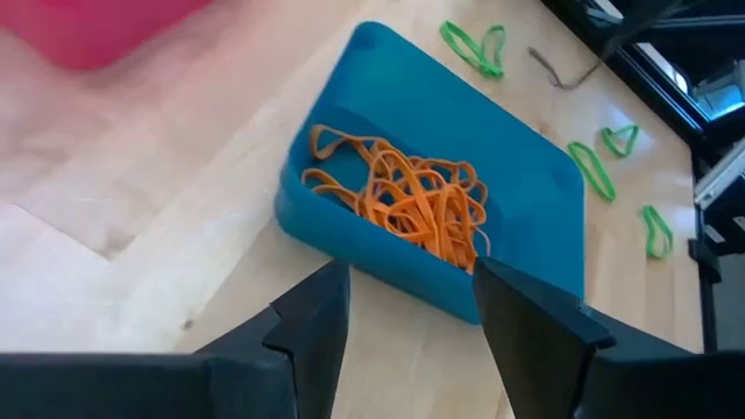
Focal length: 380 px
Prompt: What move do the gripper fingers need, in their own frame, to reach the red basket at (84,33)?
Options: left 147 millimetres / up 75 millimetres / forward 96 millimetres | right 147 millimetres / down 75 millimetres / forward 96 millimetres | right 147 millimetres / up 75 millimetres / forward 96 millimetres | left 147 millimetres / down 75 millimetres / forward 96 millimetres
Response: left 147 millimetres / up 75 millimetres / forward 96 millimetres

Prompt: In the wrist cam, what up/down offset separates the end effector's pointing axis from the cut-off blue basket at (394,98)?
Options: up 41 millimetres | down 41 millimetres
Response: up 41 millimetres

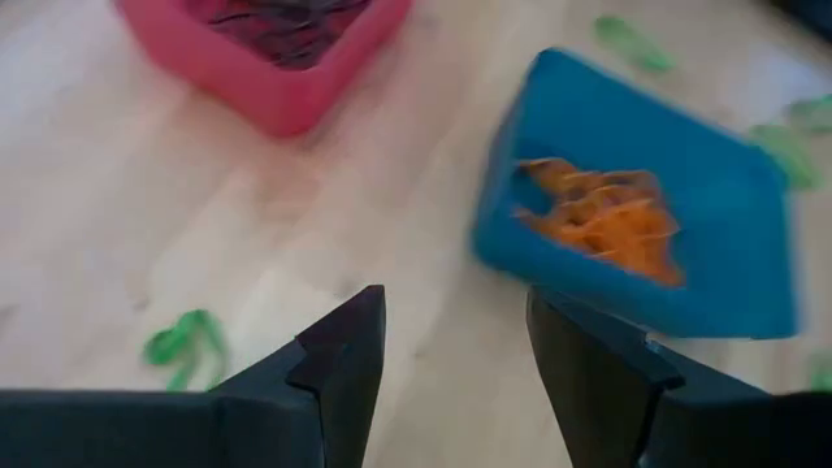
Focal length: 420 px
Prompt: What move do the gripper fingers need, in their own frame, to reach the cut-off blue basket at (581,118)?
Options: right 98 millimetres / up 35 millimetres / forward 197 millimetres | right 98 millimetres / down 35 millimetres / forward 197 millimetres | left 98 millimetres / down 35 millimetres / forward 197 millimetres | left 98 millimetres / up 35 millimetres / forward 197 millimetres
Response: right 98 millimetres / up 35 millimetres / forward 197 millimetres

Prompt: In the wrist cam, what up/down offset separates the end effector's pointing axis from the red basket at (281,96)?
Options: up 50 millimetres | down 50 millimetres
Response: up 50 millimetres

